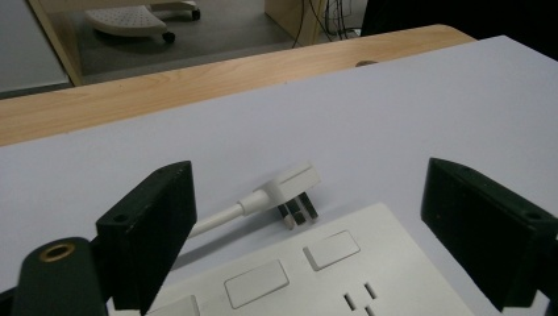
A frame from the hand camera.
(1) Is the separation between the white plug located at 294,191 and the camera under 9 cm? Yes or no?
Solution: no
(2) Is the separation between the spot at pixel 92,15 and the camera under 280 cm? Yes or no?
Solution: yes
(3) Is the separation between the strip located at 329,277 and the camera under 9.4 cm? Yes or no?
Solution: no
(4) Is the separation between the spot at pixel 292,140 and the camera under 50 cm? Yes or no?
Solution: yes
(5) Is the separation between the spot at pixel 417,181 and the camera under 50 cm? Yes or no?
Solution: yes
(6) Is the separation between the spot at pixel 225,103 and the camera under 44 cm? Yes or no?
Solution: yes
